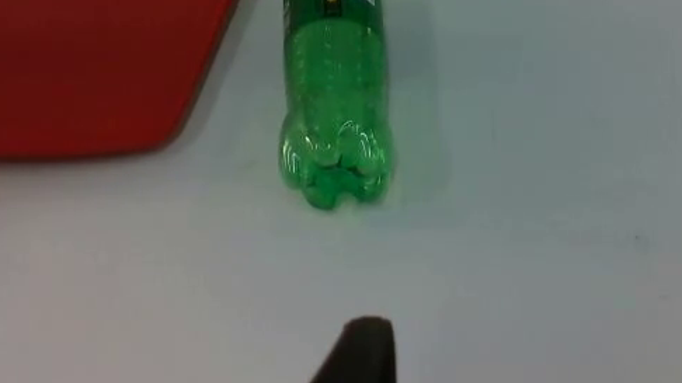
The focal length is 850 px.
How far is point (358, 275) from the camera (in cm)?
44.7
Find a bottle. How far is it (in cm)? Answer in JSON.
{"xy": [336, 152], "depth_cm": 46.4}
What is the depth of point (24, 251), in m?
0.467
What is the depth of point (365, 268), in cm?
45.0
